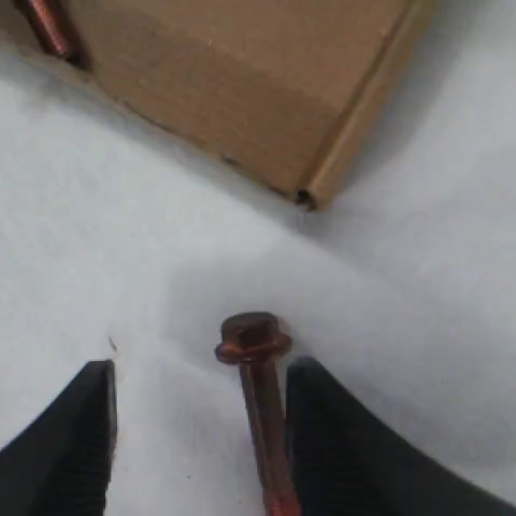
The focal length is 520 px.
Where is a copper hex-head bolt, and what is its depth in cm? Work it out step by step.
Pixel: (260, 409)
Edge pixels: (251, 312), (260, 483)
Span in pixels = sqrt((260 - 251)**2 + (483 - 312)**2) = 171 px
Real span ~ 4.8 cm
Depth = focal length * real span / span in pixels = 520 * 4.8 / 171 = 14.6 cm
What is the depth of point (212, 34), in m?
0.147
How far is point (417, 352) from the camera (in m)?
0.143
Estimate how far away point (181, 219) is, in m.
0.152
